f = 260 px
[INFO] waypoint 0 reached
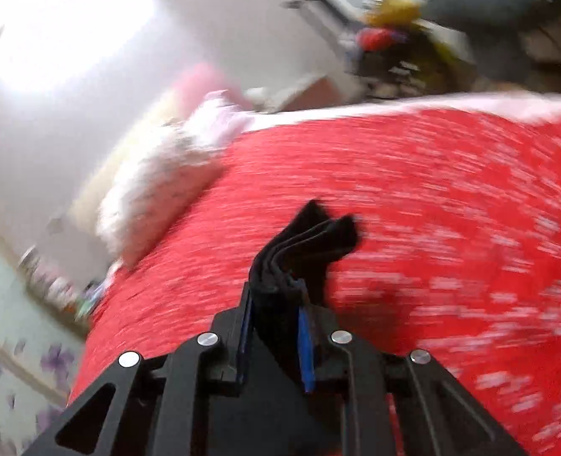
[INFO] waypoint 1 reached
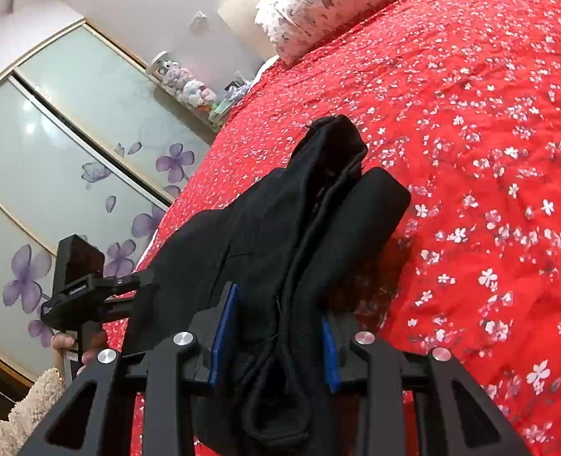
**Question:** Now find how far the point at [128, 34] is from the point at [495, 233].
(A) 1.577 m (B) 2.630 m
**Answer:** (B)

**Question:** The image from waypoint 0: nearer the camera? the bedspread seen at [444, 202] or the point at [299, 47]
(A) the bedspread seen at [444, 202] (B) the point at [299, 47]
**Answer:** (A)

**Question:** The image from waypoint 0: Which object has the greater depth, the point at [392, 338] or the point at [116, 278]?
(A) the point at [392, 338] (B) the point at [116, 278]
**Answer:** (B)

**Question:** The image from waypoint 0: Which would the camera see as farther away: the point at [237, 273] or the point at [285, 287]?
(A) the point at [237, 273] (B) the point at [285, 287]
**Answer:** (A)

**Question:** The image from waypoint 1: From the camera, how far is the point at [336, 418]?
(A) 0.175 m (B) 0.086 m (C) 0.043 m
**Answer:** (B)

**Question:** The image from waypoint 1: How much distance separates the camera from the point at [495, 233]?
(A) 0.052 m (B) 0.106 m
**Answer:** (B)

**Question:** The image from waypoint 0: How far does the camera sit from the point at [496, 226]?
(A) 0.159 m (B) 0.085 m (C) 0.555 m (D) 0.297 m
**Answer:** (A)

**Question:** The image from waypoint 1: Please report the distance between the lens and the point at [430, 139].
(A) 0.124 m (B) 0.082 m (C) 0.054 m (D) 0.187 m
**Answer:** (D)

